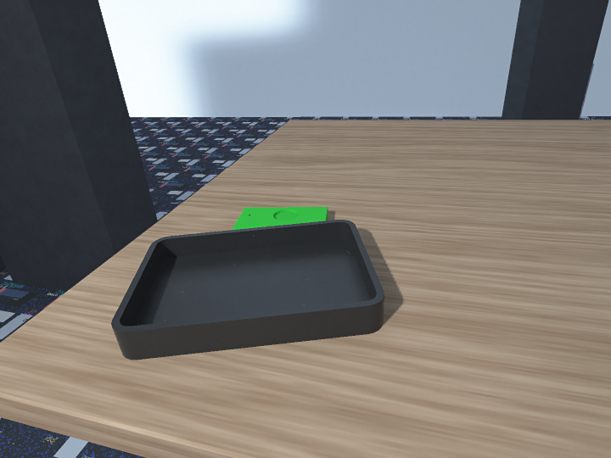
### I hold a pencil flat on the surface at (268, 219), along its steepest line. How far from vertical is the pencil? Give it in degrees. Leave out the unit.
89

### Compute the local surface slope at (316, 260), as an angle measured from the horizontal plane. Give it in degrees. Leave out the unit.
0

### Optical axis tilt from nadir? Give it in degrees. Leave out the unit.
62

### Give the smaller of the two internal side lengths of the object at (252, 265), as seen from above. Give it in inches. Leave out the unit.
5.2

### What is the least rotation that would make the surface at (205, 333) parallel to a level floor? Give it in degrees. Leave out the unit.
90

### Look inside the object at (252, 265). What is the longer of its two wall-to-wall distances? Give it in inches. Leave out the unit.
7.8

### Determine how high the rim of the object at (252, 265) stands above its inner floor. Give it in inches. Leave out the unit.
0.9

